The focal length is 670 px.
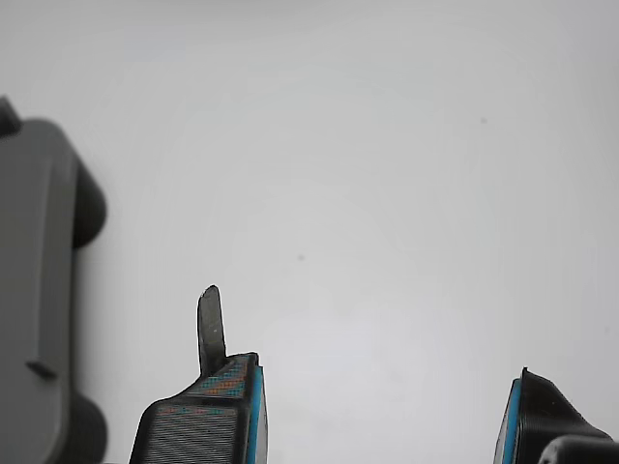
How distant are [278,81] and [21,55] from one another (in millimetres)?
183

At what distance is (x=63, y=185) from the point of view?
0.28 meters

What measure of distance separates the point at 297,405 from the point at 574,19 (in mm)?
280

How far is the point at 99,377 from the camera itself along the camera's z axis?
0.29 metres

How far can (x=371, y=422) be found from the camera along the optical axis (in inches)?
10.73

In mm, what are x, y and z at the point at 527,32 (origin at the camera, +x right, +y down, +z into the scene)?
(122, -127, 358)

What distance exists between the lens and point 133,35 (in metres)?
0.38

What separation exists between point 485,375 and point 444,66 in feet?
0.56

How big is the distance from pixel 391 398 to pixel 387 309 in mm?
41

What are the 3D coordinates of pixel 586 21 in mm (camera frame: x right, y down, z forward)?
(166, -141, 360)

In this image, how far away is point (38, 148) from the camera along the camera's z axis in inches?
11.29

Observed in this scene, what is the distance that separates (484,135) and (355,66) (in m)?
0.08

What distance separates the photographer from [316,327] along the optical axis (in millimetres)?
293

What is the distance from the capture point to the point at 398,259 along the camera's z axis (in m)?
0.30

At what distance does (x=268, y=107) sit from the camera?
345 millimetres

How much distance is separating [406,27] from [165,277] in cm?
19.5

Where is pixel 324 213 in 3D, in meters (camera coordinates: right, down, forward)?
(0.002, -0.016, 0.316)

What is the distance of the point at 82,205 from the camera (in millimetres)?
302
